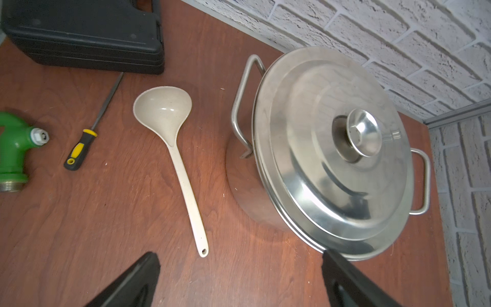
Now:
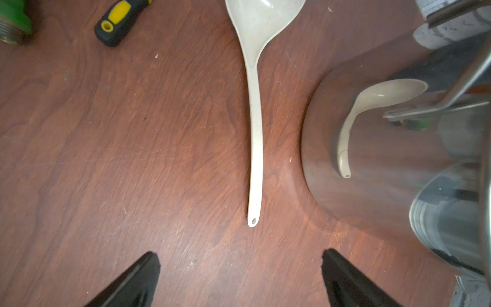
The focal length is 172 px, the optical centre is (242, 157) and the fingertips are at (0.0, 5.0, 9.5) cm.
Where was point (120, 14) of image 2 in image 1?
[77, 152]
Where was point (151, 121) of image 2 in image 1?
[109, 205]
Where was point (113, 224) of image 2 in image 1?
[93, 286]
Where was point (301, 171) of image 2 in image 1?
[235, 201]
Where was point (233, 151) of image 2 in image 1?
[174, 205]
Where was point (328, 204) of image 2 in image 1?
[269, 220]
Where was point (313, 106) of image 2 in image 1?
[229, 152]
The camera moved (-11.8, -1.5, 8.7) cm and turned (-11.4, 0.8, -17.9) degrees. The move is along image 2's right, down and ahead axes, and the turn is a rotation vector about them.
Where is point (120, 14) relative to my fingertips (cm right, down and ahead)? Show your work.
In image 1: (77, 152)
Lens distortion: small, but non-square pixels can throw off triangulation
Estimated depth ~ 14.9 cm
Right of the camera ~ -10.6 cm
Down from the camera ~ -11.6 cm
From the fingertips = (right, down, depth) - fingertips = (-10.6, -11.6, 14.9) - (0.0, 5.0, 9.5) = (-10.6, -16.6, 5.4) cm
Is that point where the fingertips would close? no
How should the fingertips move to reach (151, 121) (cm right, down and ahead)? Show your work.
In image 1: (109, 205)
Lens distortion: small
Without the rotation = (109, 205) rotated by (11.4, -0.8, 17.9) degrees = (104, 127)
Shift in x = 104 - 151 = -47 px
Pixels from centre = 104 - 242 = -138 px
Depth = (focal length * move right - pixels from centre * move ahead) / shift = (172 * (-11.8) - (-138) * 8.7) / (-47) = (-2029.6 - (-1200.6)) / (-47) = -829 / (-47) = 17.6 cm
Right of the camera ~ -9.2 cm
Down from the camera ~ -3.5 cm
From the fingertips = (right, down, depth) - fingertips = (-9.2, -3.5, 17.6) - (0.0, 5.0, 9.5) = (-9.2, -8.5, 8.1) cm
Is that point where the fingertips would close? no
